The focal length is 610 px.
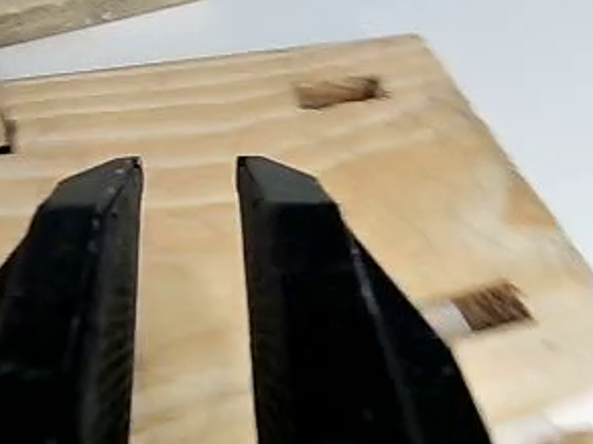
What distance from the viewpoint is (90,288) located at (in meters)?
0.064

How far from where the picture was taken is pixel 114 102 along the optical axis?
0.213 metres

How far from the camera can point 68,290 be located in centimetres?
6.3

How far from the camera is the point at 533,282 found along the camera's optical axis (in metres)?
0.217

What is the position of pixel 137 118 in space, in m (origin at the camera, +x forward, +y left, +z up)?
(0.210, 0.056, 0.037)

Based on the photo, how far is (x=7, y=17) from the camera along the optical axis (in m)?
0.225

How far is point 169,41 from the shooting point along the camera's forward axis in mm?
255

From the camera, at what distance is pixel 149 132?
0.681 ft

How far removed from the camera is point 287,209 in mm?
80

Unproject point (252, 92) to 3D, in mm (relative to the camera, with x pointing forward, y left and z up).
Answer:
(232, 16, 49)

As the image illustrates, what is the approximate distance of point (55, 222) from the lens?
0.071 meters

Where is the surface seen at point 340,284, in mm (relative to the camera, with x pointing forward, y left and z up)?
(70, -4, -7)
